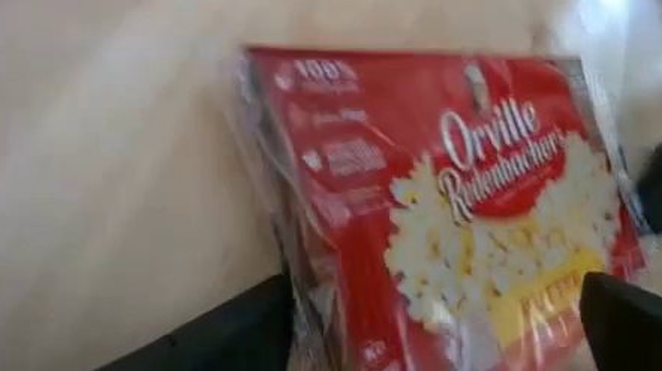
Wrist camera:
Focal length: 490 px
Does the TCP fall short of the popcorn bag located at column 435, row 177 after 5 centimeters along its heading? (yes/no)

no

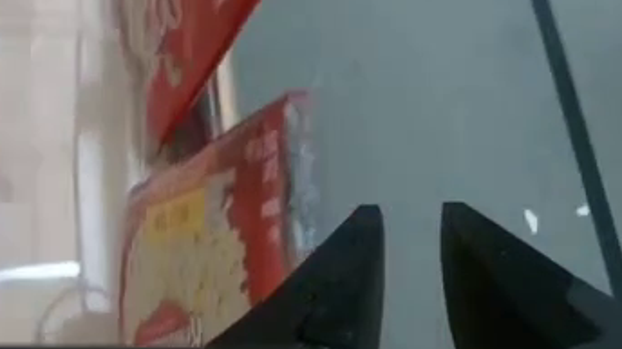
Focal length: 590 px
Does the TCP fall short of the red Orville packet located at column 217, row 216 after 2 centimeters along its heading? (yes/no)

yes

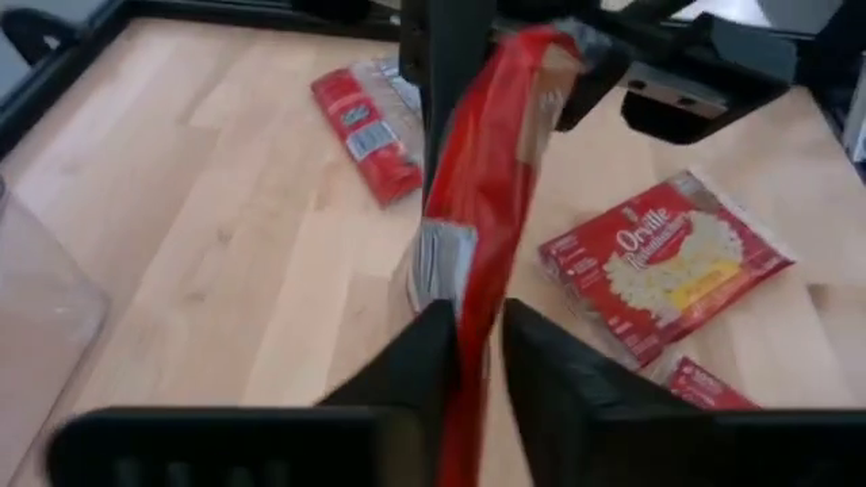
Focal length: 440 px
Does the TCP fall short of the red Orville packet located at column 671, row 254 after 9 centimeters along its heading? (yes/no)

yes

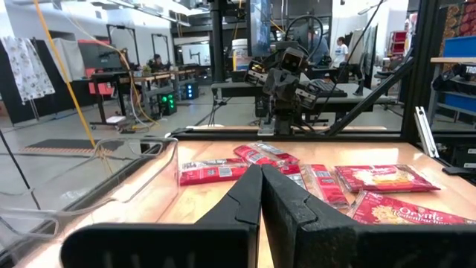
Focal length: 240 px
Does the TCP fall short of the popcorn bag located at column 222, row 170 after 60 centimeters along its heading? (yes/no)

no

